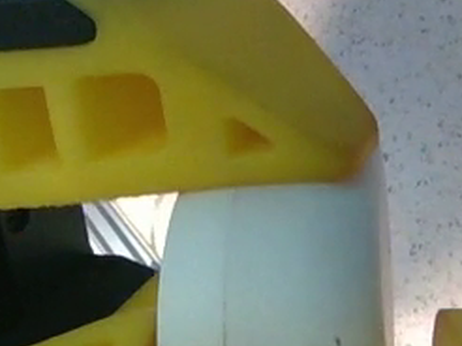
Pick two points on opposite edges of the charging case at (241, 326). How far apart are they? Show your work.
Real size ≈ 2.6 cm
Edges: (157, 331), (392, 318)
Size in the image = √((392 - 157)² + (331 - 318)²) = 235 px
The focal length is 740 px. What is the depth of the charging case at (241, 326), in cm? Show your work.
Distance from the camera = focal length · real size / size in the image = 740 · 2.6 / 235 = 8.2 cm
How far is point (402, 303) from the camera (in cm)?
36.2
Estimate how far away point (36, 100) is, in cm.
9.0
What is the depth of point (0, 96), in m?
0.087
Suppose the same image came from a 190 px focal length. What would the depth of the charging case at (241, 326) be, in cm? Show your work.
Distance from the camera = focal length · real size / size in the image = 190 · 2.6 / 235 = 2.1 cm
